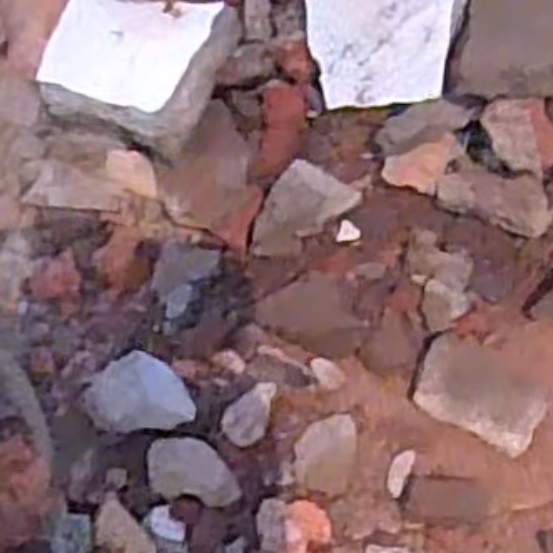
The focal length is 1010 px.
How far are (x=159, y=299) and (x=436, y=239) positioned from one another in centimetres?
17.4

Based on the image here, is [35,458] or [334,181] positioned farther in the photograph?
[334,181]

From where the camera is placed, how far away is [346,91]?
590mm

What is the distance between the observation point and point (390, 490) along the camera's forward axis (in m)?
0.569

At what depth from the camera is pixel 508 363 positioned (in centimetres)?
59.4

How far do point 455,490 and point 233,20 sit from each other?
30.2 centimetres

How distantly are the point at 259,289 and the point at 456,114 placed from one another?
0.161m

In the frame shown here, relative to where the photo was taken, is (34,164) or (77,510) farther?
(34,164)

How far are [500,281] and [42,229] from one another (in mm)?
287

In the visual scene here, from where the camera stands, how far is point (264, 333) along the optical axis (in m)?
0.613

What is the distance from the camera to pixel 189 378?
1.964 feet

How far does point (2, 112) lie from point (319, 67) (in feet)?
0.679

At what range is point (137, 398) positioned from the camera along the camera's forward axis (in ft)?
1.803

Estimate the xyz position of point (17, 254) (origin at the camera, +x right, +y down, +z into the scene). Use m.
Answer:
(-0.158, -0.014, 0.634)

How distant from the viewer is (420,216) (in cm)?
62.2

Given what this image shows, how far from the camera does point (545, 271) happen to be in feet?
2.012

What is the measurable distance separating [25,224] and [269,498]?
231mm

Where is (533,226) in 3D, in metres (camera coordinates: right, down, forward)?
(0.152, -0.029, 0.583)

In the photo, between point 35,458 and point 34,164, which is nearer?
point 35,458

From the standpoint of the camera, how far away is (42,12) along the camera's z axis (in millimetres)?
629

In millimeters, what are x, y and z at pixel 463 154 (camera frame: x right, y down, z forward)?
(113, -74, 601)
